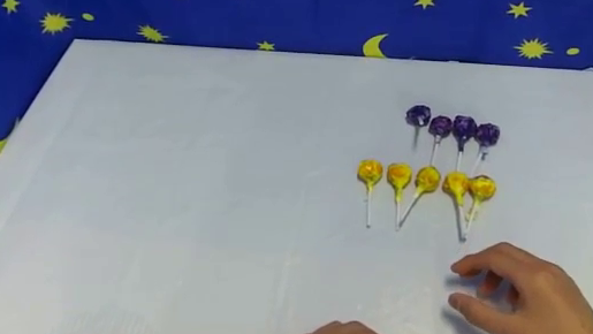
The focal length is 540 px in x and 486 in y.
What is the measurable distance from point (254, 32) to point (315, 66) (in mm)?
95

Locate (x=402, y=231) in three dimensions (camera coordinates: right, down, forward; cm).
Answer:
(11.0, 7.3, 57.4)

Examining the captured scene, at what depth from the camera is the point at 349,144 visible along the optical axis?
63.5 centimetres

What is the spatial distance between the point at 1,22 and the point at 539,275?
0.656m

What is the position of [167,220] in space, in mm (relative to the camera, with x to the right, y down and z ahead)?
(-137, 61, 619)

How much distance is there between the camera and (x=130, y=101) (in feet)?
2.335

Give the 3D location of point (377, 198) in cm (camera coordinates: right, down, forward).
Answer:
(8.7, 3.6, 59.4)

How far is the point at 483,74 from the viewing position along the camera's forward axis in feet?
2.225

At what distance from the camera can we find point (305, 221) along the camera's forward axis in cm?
59.5

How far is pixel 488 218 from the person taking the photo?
1.861 feet

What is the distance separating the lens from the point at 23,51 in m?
0.706

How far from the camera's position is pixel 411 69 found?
703 mm

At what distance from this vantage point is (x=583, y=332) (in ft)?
1.380

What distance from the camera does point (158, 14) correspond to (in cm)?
69.8
